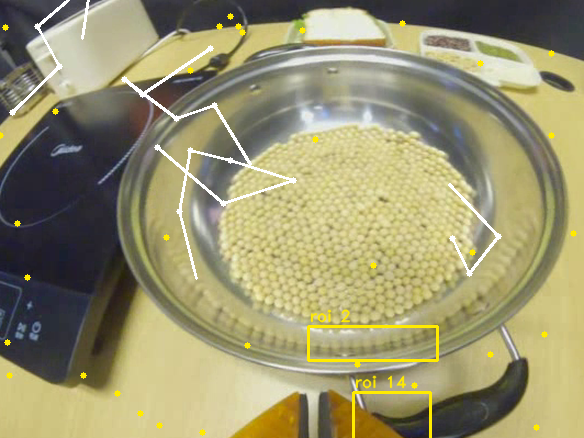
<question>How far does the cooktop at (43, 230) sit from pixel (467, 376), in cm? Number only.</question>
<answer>32.8</answer>
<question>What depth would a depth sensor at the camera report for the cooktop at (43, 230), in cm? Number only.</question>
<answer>23.4</answer>
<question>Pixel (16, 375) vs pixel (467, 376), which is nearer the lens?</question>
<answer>pixel (467, 376)</answer>
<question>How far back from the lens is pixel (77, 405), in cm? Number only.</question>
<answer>19.1</answer>
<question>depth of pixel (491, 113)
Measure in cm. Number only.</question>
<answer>21.3</answer>
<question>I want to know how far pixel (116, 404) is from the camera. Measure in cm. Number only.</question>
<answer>19.1</answer>
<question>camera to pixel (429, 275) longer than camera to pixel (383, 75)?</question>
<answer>no</answer>
